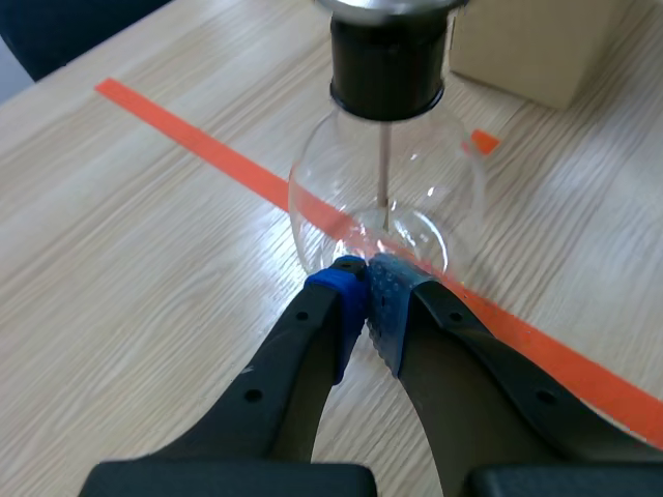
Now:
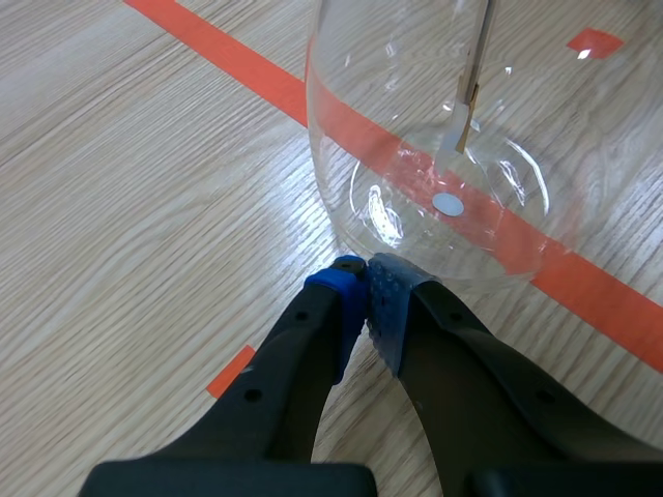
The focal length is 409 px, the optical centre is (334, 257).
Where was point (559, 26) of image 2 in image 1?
[455, 132]
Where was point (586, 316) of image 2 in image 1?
hidden
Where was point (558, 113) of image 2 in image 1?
[454, 195]
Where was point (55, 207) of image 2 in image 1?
[112, 280]
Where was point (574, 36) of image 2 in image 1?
[464, 140]
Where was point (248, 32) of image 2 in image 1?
[239, 142]
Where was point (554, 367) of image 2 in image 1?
hidden
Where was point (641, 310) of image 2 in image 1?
[503, 320]
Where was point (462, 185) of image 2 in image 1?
[393, 248]
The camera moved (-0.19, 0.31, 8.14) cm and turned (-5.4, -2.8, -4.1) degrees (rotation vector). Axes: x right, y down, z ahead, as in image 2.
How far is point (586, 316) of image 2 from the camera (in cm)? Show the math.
Same point in image 1: hidden, so can't triangulate
Depth ≈ 13.2 cm
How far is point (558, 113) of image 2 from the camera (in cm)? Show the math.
Same point in image 1: (454, 195)
Lens distortion: small
With the camera's turn undone = (454, 195) rotated by (5.4, 2.8, 4.1) degrees = (484, 163)
Shift in x = 484 - 558 = -74 px
Pixels from centre = 484 - 334 = 150 px
Depth = (focal length · move right - pixels from centre · move ahead) / shift = (409 · (-0.19) - 150 · 8.14) / (-74) = (-77.71 - 1221) / (-74) = -1298.71 / (-74) = 17.6 cm
